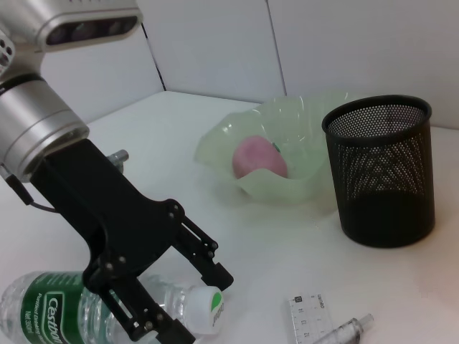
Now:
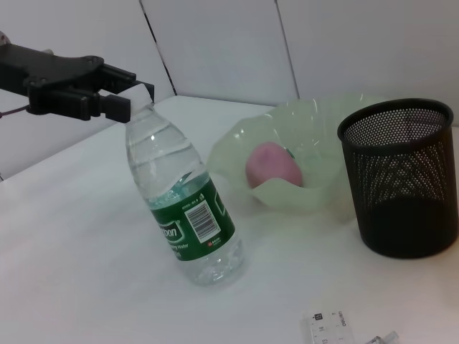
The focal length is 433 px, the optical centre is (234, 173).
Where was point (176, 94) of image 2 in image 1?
[165, 89]
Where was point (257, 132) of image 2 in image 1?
[244, 127]
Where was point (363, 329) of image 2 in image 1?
[341, 312]
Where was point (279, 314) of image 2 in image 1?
[261, 298]
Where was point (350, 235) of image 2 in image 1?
[331, 225]
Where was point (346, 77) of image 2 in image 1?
[333, 76]
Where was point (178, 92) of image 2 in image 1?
[168, 88]
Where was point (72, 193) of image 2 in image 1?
hidden
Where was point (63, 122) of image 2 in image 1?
hidden
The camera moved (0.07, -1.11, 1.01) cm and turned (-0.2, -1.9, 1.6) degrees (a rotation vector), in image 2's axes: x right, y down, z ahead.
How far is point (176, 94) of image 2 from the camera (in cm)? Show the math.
Match in image 1: (165, 89)
Lens distortion: small
Corrected for the turn = (165, 89) rotated by (0.2, 1.9, -1.6) degrees = (177, 90)
Shift in y = 90 - 94 = -4 px, too small to triangulate
Depth by eye ~ 102.0 cm
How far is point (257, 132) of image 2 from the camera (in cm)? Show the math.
Match in image 1: (244, 127)
Lens distortion: small
Corrected for the turn = (244, 127) rotated by (0.2, 1.9, -1.6) degrees = (257, 125)
Shift in y = 125 - 132 = -7 px, too small to triangulate
Depth by eye ~ 55.0 cm
